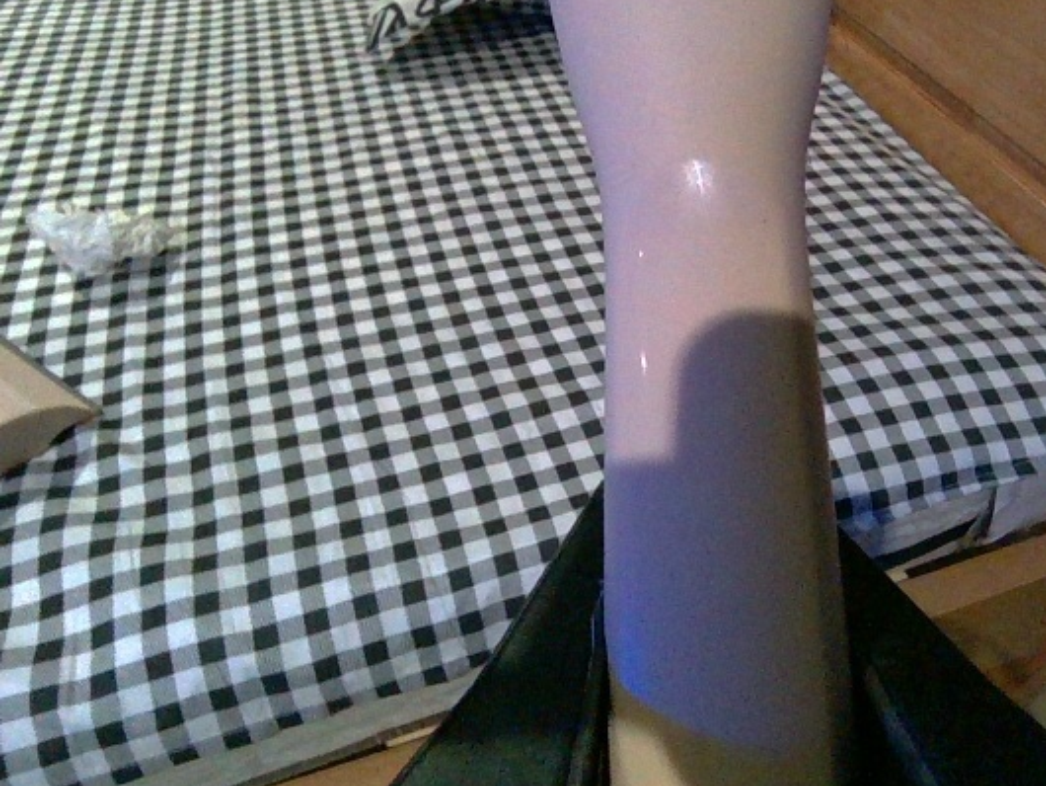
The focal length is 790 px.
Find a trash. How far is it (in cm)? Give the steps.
Pixel: (95, 234)
Opposite edges: (102, 272), (108, 209)
Apparent size = sqrt((108 - 102)**2 + (272 - 209)**2) = 63 px
Physical size ~ 3.8 cm
Distance = focal length * physical size / apparent size = 790 * 3.8 / 63 = 47.7 cm
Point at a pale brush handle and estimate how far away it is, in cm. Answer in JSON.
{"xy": [693, 151], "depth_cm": 8.3}
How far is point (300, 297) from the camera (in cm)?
47.9
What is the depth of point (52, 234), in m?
0.45
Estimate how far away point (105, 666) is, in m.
0.32
